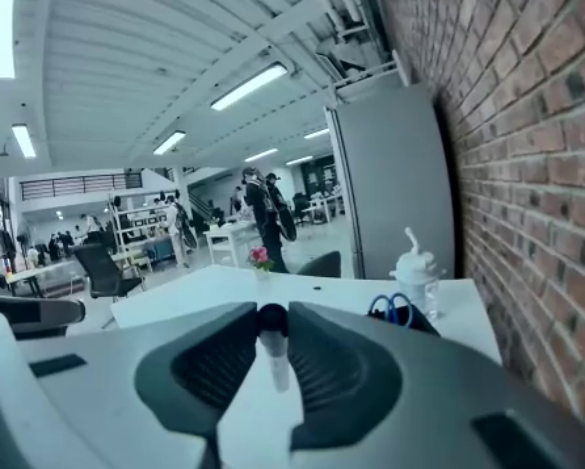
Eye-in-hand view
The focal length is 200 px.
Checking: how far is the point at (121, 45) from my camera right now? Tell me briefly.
Estimated at 0.99 m.
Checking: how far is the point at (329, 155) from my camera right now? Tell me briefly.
Estimated at 4.29 m.
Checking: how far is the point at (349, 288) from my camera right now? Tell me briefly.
Estimated at 0.66 m.
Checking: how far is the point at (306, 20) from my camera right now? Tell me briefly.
Estimated at 1.26 m.
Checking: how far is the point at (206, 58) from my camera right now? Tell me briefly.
Estimated at 1.69 m.
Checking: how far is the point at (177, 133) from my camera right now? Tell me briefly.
Estimated at 2.81 m.
